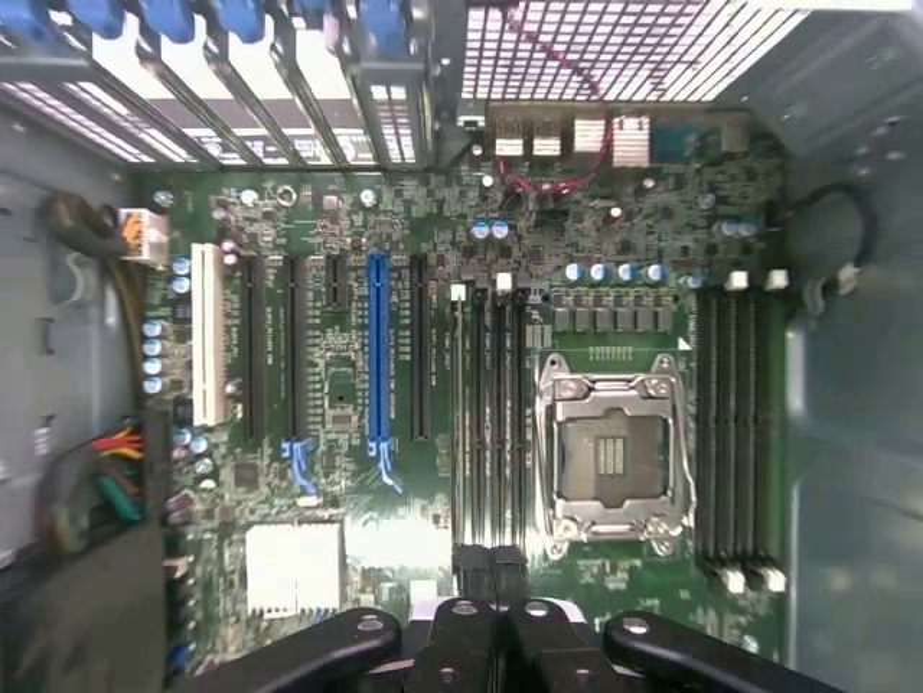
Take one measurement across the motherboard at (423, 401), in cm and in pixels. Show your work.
Real size ~ 31.0 cm
Endpoints: (165, 407), (782, 395)
Size in pixels = sqrt((782 - 165)**2 + (407 - 395)**2) = 617 px
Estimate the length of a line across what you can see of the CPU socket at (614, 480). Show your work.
Real size ~ 8.3 cm
Endpoints: (612, 374), (616, 539)
Size in pixels = sqrt((616 - 612)**2 + (539 - 374)**2) = 165 px
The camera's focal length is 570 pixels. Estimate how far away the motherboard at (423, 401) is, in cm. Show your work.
Distance = focal length * real size / size in pixels = 570 * 31.0 / 617 = 28.6 cm
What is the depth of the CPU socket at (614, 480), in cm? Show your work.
Distance = focal length * real size / size in pixels = 570 * 8.3 / 165 = 28.7 cm
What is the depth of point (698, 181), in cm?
28.7
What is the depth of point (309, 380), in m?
0.28
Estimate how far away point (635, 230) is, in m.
0.29
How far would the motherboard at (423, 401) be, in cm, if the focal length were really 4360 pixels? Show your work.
Distance = focal length * real size / size in pixels = 4360 * 31.0 / 617 = 219.1 cm
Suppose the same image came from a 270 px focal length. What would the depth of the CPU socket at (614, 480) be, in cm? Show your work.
Distance = focal length * real size / size in pixels = 270 * 8.3 / 165 = 13.6 cm
